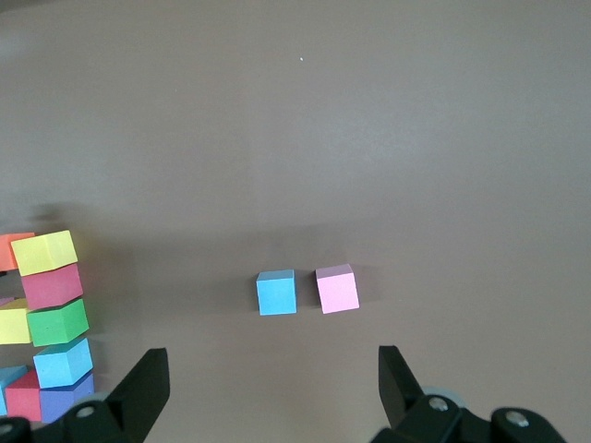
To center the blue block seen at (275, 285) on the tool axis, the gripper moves 0.9 inches left and 3.6 inches down.
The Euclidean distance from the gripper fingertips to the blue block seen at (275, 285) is 16.8 inches.
